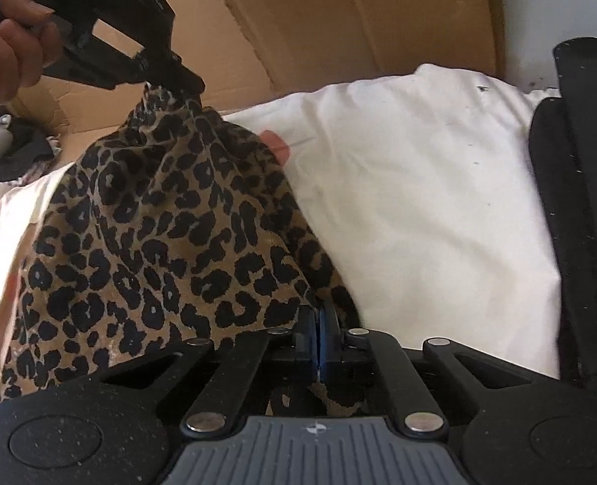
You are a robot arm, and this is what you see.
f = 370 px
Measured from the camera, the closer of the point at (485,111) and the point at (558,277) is the point at (558,277).
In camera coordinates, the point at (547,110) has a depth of 19.3 cm.
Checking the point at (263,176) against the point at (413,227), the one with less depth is the point at (413,227).
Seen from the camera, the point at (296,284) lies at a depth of 17.8 cm.
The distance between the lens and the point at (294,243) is 20.6 cm.
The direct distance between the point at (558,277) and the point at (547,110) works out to 12.4 cm.
